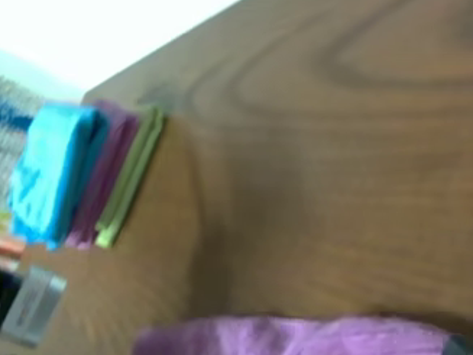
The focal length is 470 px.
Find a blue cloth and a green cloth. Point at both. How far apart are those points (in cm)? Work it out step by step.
Blue cloth: pixel (68, 129), depth ≈ 46.7 cm
Green cloth: pixel (113, 216), depth ≈ 48.2 cm
Gap across the image ≈ 9.6 cm
Depth gap = 48.2 − 46.7 = 1.5 cm
Total distance = √(gap across the image² + depth gap²) = √(9.6² + 1.5²) = 9.7 cm
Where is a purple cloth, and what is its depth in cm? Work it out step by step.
Pixel: (122, 120)
Edges: (88, 247), (118, 106)
Span in pixels = √((118 − 88)² + (247 − 106)²) = 144 px
Real span ≈ 15.0 cm
Depth = focal length × real span ÷ span in pixels = 470 × 15.0 ÷ 144 = 49.0 cm
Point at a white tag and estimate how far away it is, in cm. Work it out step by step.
Pixel: (32, 309)
Edges: (17, 341), (49, 273)
Span in pixels = √((49 − 17)² + (341 − 273)²) = 75 px
Real span ≈ 4.1 cm
Depth = focal length × real span ÷ span in pixels = 470 × 4.1 ÷ 75 = 25.7 cm
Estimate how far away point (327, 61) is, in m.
0.29
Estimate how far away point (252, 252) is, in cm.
28.8
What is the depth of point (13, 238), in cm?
112.2
